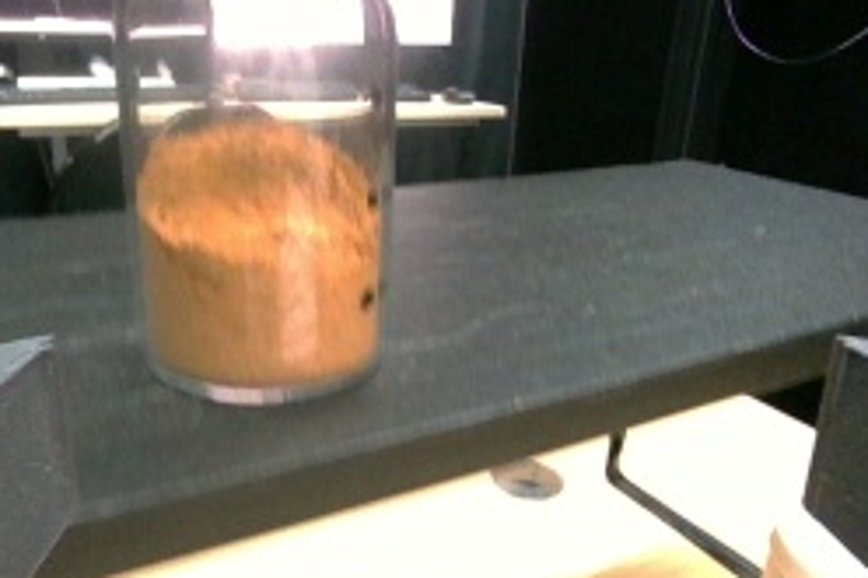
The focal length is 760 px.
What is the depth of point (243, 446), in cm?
13.3
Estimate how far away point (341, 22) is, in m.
0.13
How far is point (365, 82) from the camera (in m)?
0.14
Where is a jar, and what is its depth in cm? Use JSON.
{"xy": [253, 33], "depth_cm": 12.8}
